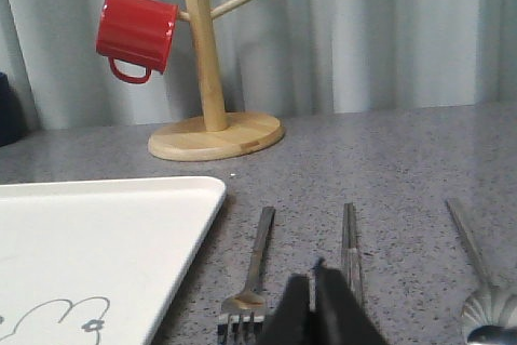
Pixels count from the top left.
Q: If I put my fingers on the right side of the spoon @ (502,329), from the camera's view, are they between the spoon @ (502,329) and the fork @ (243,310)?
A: no
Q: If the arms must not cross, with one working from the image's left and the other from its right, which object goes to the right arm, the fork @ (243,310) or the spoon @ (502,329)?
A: the spoon
